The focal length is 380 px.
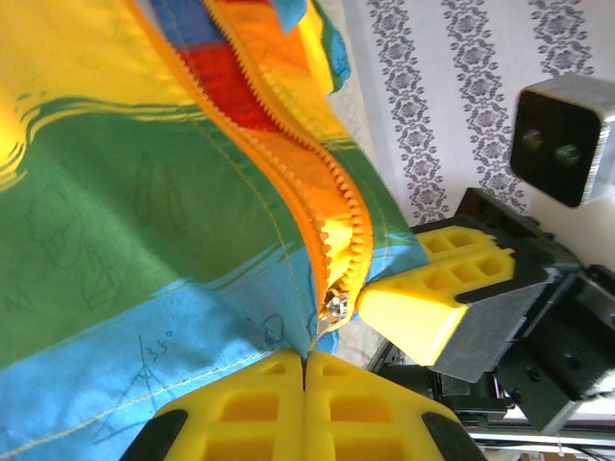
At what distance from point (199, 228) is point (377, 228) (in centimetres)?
6.9

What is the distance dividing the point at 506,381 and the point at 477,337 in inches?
1.75

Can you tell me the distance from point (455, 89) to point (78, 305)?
765mm

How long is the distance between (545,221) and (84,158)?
0.192 metres

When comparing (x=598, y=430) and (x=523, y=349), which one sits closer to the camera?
(x=523, y=349)

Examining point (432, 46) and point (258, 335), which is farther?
point (432, 46)

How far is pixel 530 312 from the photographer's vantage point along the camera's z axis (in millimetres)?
159

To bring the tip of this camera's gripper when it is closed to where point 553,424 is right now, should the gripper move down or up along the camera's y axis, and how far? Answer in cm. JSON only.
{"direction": "down", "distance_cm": 4.5}

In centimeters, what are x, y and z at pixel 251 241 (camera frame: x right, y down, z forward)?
(-1.3, 0.2, 10.1)

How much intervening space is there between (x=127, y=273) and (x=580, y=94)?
164 millimetres

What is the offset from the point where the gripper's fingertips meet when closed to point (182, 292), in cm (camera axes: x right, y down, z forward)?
(-3.1, -1.9, 0.3)

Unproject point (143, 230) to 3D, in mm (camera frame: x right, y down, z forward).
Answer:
(-42, -1, 101)

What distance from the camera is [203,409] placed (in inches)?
2.57

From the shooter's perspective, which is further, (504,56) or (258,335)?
(504,56)

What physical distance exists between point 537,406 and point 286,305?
135mm

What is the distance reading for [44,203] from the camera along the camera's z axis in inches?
4.06

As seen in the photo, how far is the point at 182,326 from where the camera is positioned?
9.6 cm

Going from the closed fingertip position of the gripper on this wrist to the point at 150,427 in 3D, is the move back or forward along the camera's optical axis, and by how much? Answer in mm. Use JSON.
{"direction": "back", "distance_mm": 34}

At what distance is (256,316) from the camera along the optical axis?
0.094 meters

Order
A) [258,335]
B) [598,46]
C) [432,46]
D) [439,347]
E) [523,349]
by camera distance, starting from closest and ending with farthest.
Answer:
[258,335]
[439,347]
[523,349]
[598,46]
[432,46]

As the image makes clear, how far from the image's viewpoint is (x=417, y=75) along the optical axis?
28.98 inches

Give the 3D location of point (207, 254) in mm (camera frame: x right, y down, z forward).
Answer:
(-25, 6, 100)

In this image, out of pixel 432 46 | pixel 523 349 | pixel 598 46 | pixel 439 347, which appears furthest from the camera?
pixel 432 46

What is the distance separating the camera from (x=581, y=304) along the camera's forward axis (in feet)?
0.503

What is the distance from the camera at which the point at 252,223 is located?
0.103 m

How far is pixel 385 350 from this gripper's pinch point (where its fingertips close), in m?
0.501

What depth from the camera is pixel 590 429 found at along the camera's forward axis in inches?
24.62
